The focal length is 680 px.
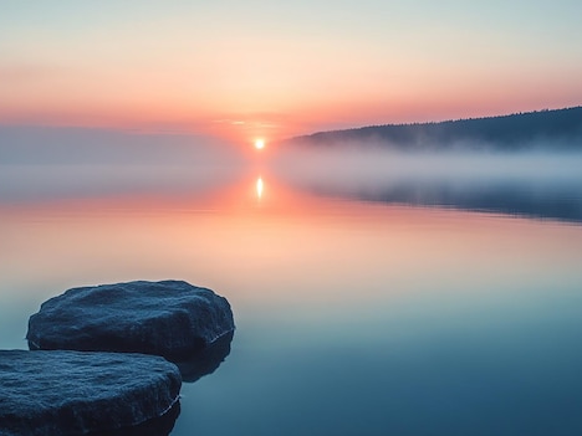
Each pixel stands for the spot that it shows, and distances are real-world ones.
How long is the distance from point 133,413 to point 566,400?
553 cm

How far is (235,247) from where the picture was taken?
2367 cm

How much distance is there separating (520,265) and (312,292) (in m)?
7.41

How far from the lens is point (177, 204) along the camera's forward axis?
44251 millimetres

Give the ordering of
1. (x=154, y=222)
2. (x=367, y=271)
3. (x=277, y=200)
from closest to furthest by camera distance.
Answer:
1. (x=367, y=271)
2. (x=154, y=222)
3. (x=277, y=200)

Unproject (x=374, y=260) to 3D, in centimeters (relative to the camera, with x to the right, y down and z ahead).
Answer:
(254, 128, 2069)

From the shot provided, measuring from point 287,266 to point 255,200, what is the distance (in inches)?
1202

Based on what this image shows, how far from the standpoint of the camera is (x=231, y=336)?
12140 mm

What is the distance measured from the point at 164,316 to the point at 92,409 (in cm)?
345

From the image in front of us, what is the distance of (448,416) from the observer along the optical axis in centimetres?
849

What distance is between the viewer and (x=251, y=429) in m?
8.32

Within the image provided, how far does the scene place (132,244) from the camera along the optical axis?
24.3 metres

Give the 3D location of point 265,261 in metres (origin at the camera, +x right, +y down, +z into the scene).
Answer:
(-0.77, 1.32, 20.63)

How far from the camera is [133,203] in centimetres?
4504

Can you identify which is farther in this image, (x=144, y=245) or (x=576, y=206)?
(x=576, y=206)

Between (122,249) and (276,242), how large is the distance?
5.57 meters

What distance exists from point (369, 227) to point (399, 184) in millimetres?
48790

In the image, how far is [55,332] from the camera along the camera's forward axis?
10575mm

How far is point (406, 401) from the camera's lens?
29.5 ft

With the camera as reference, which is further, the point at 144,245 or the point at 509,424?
the point at 144,245

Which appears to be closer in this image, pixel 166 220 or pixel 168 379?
pixel 168 379

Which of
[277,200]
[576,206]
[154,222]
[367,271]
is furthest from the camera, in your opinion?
[277,200]

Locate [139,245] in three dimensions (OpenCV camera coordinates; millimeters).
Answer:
(-5351, 970, 24003)
